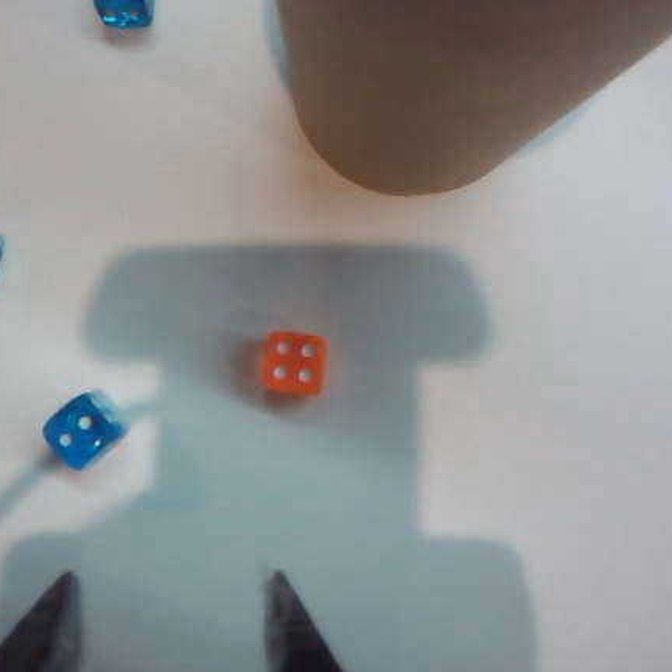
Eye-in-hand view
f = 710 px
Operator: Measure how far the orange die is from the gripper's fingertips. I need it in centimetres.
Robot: 5.2 cm
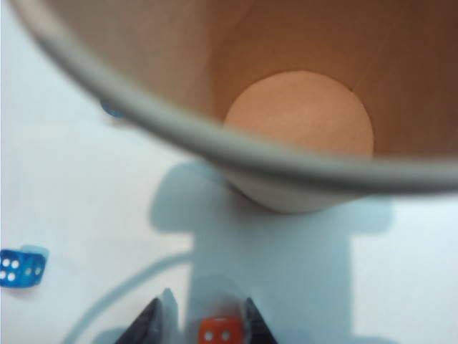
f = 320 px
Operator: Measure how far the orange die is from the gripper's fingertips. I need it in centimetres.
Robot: 1.0 cm
